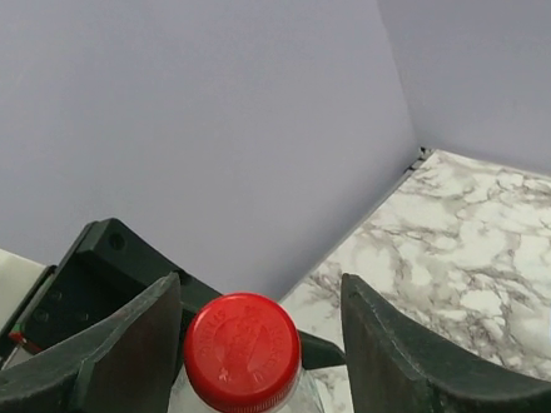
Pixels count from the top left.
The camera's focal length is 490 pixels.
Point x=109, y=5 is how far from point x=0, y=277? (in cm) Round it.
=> 46 cm
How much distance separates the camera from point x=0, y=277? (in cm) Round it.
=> 20 cm
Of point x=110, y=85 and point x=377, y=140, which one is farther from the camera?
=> point x=377, y=140
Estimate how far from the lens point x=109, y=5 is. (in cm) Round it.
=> 57 cm
